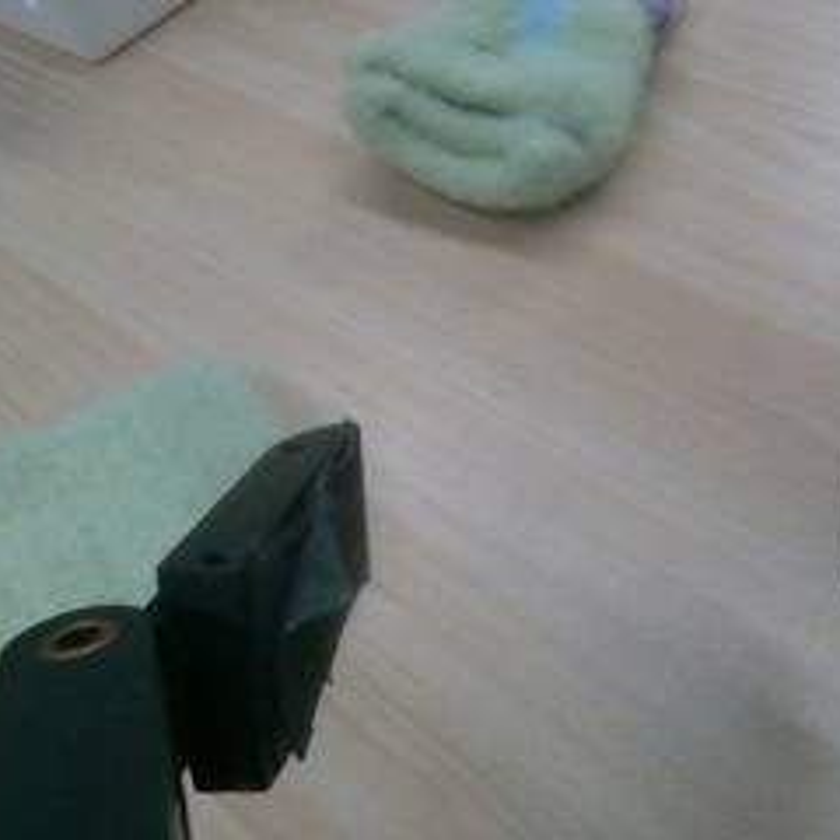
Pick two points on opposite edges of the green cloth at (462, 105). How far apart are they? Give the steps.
Real size: about 6.9 cm
Endpoints: (351, 105), (635, 105)
Apparent size = 635 - 351 = 284 px
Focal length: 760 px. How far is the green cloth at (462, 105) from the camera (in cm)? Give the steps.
Distance from the camera = focal length * real size / apparent size = 760 * 6.9 / 284 = 18.5 cm
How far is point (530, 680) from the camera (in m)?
0.132
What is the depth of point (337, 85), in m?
0.233
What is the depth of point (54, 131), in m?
0.237
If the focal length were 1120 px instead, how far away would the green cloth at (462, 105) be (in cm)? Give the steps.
Distance from the camera = focal length * real size / apparent size = 1120 * 6.9 / 284 = 27.2 cm
